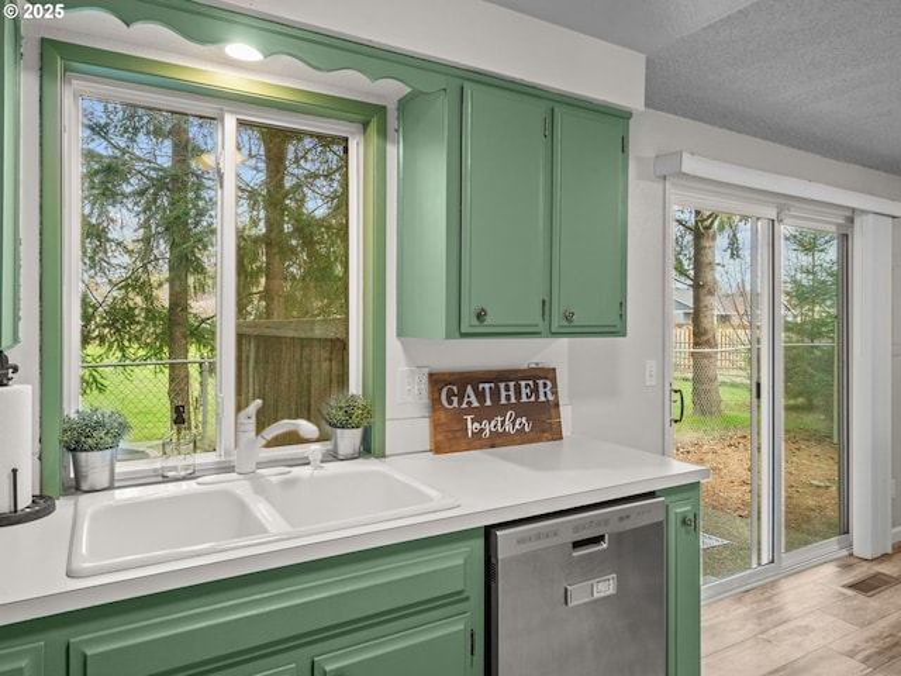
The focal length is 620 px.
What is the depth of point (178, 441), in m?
1.93
